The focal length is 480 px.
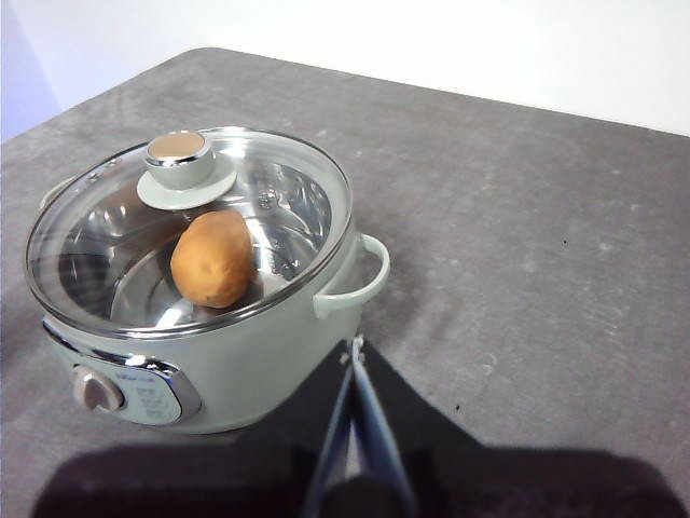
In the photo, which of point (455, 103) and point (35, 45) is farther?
point (35, 45)

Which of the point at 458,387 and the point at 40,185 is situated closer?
the point at 458,387

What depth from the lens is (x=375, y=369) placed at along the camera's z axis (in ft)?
0.355

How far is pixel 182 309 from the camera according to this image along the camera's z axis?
418 millimetres

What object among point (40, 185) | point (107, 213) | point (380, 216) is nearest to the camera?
point (107, 213)

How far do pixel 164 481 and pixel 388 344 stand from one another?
1.297 ft

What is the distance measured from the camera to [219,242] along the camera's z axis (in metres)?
0.392

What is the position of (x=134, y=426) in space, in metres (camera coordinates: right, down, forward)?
(-0.178, 0.137, 0.396)

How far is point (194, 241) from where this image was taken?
15.36 inches

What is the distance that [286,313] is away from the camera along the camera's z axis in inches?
12.40

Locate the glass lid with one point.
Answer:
[275,205]

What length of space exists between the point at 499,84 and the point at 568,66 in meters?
0.103

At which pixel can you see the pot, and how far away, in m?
[244,346], 0.311 m

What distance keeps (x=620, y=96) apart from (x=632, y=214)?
0.222 meters

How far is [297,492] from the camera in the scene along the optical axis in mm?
61

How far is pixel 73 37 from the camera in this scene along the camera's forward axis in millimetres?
1131

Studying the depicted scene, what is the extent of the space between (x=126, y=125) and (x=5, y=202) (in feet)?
0.710

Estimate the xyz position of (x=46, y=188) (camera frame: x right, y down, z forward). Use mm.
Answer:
(-412, -93, 656)

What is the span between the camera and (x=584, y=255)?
507mm
